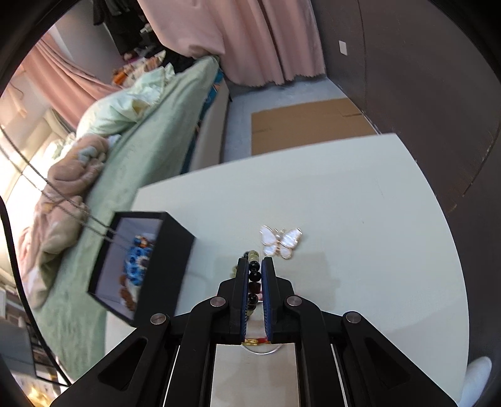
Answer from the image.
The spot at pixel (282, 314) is 9 centimetres above the tabletop.
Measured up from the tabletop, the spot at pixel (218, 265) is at 0 centimetres.
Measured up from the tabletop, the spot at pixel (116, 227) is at 5 centimetres.
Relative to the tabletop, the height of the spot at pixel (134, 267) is 4 centimetres.
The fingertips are 5 centimetres off the tabletop.
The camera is 17 centimetres above the tabletop.
